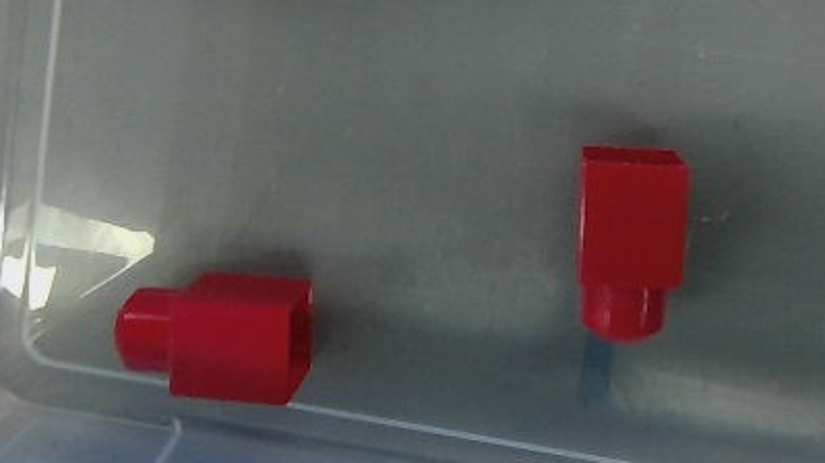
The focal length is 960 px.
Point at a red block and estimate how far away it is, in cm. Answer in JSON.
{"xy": [230, 335], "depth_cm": 29.0}
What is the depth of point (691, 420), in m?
0.32
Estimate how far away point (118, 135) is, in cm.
31.2
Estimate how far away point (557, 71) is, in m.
0.31
